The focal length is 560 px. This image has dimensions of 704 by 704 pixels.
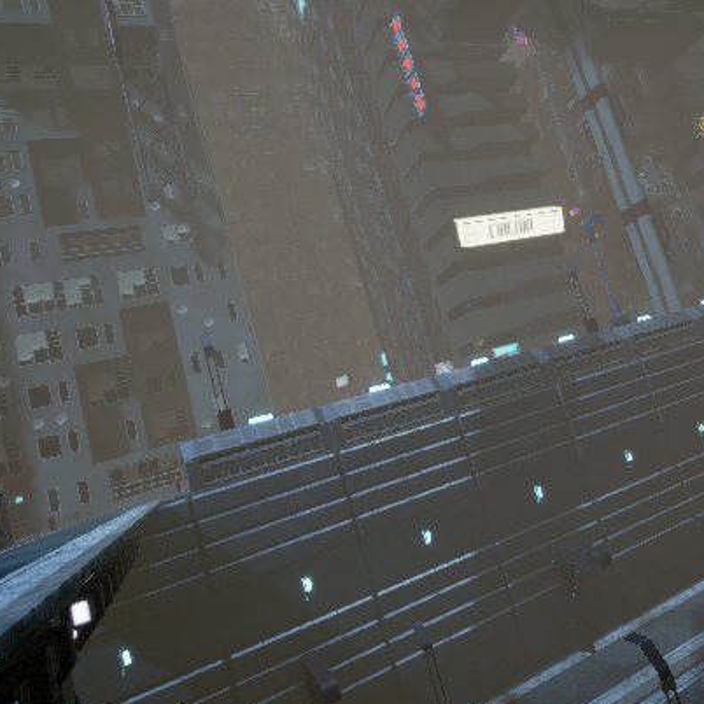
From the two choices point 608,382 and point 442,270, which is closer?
point 608,382

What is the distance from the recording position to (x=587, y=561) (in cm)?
2343

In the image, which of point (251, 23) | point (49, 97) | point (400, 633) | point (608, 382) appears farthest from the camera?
point (251, 23)

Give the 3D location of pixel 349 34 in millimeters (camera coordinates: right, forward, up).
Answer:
(-26, 49898, 28646)

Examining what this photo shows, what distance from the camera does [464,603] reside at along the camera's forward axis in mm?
24610

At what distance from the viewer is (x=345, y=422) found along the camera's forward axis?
25194 mm

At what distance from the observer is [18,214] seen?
36.7 meters

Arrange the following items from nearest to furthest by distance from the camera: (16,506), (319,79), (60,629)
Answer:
(60,629), (16,506), (319,79)

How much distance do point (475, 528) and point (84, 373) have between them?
85.4 ft

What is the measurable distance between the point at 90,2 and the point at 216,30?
3223cm

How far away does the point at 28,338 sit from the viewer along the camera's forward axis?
3551 centimetres

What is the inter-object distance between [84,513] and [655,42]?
57540 mm

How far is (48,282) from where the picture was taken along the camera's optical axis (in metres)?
36.4

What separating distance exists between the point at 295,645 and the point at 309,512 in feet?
16.1

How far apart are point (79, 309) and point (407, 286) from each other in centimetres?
2274

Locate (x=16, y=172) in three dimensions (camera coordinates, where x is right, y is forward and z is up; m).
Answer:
(-20.66, 37.20, 11.29)

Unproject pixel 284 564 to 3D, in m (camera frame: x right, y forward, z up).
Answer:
(-2.52, 22.83, -8.37)

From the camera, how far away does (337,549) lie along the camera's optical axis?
23.7m

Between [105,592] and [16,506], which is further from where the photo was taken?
[16,506]

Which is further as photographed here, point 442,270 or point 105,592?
point 442,270

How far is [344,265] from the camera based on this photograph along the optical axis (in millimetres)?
69084

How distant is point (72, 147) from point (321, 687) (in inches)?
1450

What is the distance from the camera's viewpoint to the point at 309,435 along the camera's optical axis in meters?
24.6
